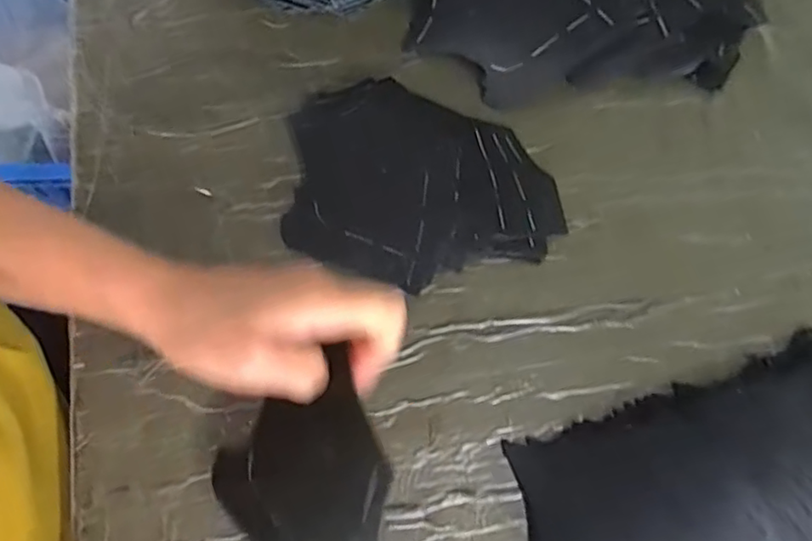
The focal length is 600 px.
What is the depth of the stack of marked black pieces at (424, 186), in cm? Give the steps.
Opposite edges: (289, 117), (567, 233)
True size ≈ 20.5 cm
Size in the image = sqrt((567 - 289)^2 + (233 - 117)^2) = 301 px
Distance = focal length * true size / size in the image = 600 * 20.5 / 301 = 40.9 cm
